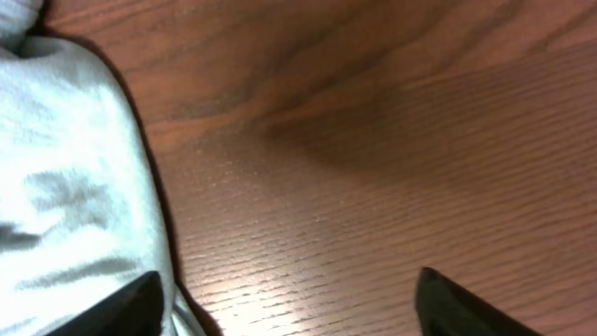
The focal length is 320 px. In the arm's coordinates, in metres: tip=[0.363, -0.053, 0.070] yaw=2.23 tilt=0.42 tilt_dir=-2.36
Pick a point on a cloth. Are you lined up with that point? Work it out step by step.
Cloth: pixel (69, 233)
Where the gripper would land: (295, 240)
Gap right in the picture ≈ -0.126 m
Gap up in the picture ≈ 0.002 m
Picture right, in the arm's axes = (cos(yaw), sin(yaw)) = (cos(2.23), sin(2.23)) = (-0.612, 0.790)
Picture up, in the arm's axes = (-sin(yaw), cos(yaw)) = (-0.790, -0.612)
Move = gap right × picture right + gap up × picture up = -0.126 × (-0.612, 0.790) + 0.002 × (-0.790, -0.612) = (0.076, -0.101) m
Goal = tip + move = (0.363, -0.053) + (0.076, -0.101) = (0.439, -0.154) m
Distance to move = √(0.076² + (-0.101)²) = 0.126 m
Lined up (within 0.02 m)? 0.126 ≥ 0.02, so no
